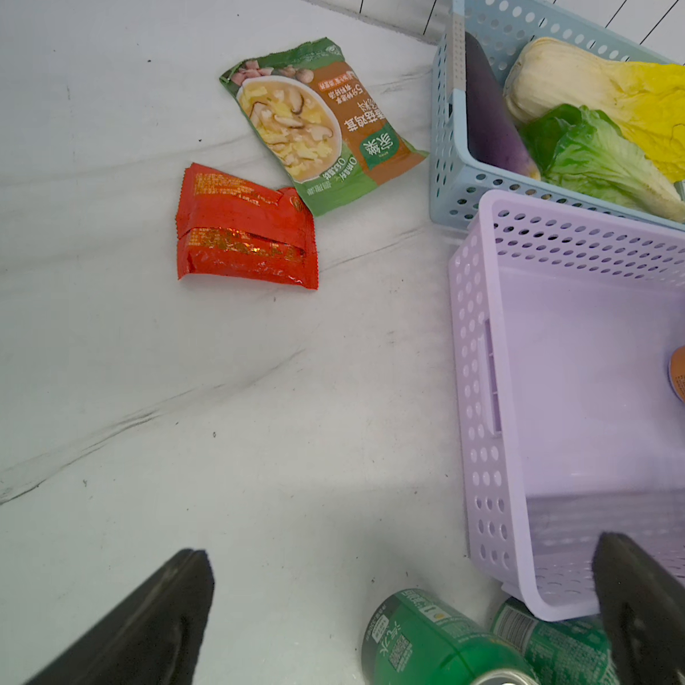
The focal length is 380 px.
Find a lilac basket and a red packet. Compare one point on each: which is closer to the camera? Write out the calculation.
Lilac basket: pixel (580, 291), depth ~ 38.4 cm
Red packet: pixel (245, 226), depth ~ 27.2 cm
Comparison: 27.2 < 38.4
Answer: red packet
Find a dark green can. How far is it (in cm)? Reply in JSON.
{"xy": [424, 645], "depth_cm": 18.7}
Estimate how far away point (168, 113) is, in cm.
30.3
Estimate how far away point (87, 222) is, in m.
0.262
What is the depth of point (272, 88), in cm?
32.9
